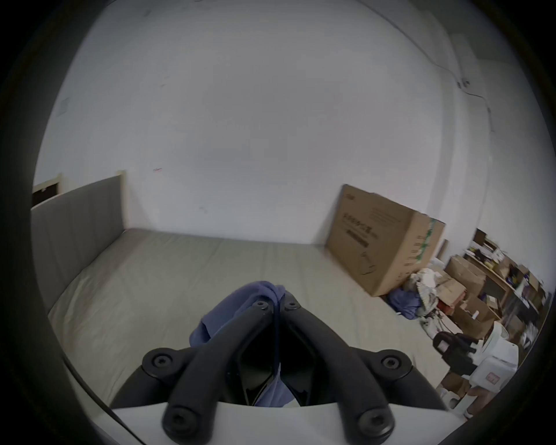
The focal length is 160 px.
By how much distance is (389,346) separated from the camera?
431 mm

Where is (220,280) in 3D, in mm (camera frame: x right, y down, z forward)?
(-256, 251, 667)

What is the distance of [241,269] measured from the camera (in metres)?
0.78

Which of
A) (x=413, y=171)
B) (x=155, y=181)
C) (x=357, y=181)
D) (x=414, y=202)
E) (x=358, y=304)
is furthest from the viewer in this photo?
(x=414, y=202)

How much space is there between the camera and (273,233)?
45.06 inches

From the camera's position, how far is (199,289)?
582 millimetres

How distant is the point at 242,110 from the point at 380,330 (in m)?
1.32

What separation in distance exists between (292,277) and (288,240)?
42.8 cm

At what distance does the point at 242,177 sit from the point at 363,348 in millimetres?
1049

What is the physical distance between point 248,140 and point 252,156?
0.10m

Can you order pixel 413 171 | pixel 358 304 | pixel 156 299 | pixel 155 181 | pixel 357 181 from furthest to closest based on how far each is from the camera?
1. pixel 413 171
2. pixel 357 181
3. pixel 155 181
4. pixel 358 304
5. pixel 156 299

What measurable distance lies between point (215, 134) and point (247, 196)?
432 millimetres

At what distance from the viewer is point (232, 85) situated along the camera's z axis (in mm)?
723

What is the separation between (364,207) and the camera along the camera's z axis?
910 millimetres

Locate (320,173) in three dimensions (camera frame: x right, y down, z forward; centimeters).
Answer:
(28.3, -33.9, 106.1)

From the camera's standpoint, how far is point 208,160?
2.853ft

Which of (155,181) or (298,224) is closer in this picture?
(155,181)

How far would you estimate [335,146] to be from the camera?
3.307ft

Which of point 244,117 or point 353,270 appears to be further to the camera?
point 353,270

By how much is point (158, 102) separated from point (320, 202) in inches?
50.63

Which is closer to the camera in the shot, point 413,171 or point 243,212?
point 243,212

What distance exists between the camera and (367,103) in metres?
0.92

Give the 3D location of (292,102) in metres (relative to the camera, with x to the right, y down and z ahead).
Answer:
(0.086, -0.745, 0.840)
